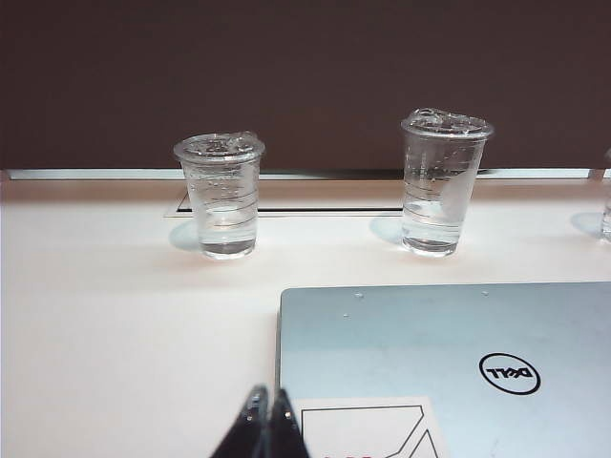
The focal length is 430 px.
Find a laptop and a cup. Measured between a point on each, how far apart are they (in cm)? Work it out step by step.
Laptop: at (449, 366), depth ≈ 31.3 cm
Cup: at (221, 196), depth ≈ 45.3 cm
Offset in the image plane ≈ 23.6 cm
Depth offset = 45.3 − 31.3 = 14.0 cm
Total distance = √(offset in the image plane² + depth offset²) = √(23.6² + 14.0²) = 27.4 cm
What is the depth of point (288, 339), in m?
0.338
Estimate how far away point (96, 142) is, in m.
0.689
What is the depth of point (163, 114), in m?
0.671
